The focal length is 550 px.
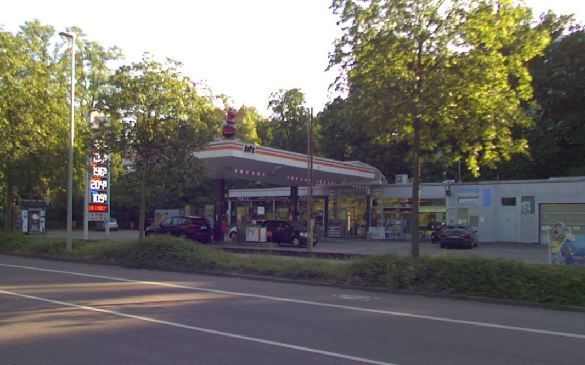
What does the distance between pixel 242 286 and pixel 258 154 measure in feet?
55.1

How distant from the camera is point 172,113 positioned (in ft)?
60.1

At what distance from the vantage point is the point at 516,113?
12.6 metres

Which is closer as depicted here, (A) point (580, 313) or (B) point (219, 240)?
(A) point (580, 313)

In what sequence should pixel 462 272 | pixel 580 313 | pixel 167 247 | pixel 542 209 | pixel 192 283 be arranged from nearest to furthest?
pixel 580 313, pixel 462 272, pixel 192 283, pixel 167 247, pixel 542 209

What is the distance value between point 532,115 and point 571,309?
151 inches

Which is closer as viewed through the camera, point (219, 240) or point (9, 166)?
point (9, 166)

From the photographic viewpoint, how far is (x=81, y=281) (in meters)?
12.4

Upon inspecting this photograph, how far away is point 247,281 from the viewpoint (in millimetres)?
14548

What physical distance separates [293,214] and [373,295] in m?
27.6

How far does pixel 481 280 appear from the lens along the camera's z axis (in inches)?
468

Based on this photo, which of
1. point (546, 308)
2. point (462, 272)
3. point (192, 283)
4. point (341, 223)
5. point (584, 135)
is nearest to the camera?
point (546, 308)

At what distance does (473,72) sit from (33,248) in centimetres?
1766

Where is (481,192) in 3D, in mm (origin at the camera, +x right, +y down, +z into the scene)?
(12671, 711, 39357)

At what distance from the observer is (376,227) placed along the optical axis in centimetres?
4385

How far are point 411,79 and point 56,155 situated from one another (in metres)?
17.1

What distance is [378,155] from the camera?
189 feet

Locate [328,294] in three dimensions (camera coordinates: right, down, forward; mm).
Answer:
(737, 2338, 11894)

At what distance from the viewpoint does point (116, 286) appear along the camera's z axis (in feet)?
38.9

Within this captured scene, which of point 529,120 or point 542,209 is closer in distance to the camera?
point 529,120

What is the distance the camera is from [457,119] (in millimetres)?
14272

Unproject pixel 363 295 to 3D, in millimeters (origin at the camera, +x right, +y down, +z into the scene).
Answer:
(1483, 2343, 11940)

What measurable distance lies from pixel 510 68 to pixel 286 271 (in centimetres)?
696
